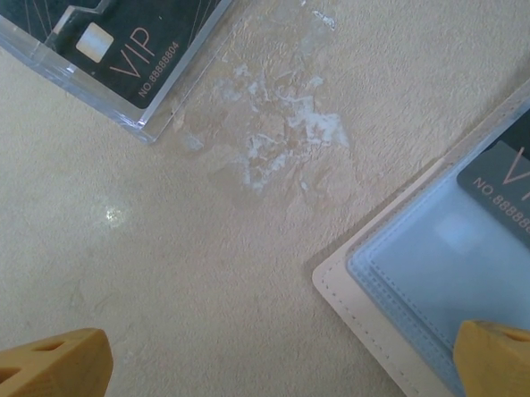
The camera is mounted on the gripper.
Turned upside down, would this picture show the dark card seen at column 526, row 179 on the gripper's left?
yes
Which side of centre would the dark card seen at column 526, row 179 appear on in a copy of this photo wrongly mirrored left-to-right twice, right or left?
right
